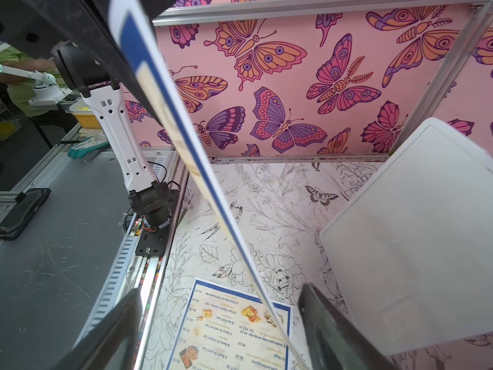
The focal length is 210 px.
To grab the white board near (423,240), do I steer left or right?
right

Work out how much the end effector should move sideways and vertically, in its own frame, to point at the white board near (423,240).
28.3 cm right, 11.4 cm down.

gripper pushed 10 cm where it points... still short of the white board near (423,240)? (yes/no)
Yes.

